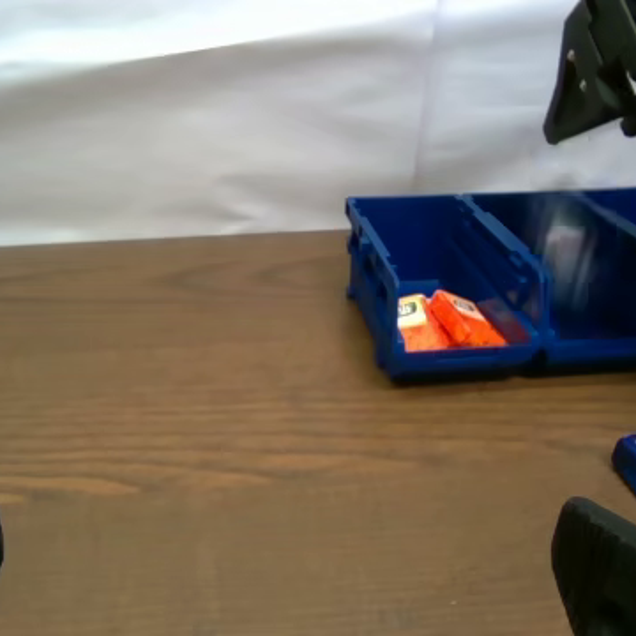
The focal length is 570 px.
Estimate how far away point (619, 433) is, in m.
0.35
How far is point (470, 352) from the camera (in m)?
0.37
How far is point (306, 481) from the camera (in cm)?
32.4
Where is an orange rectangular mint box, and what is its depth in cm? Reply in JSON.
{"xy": [472, 333], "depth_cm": 38.5}
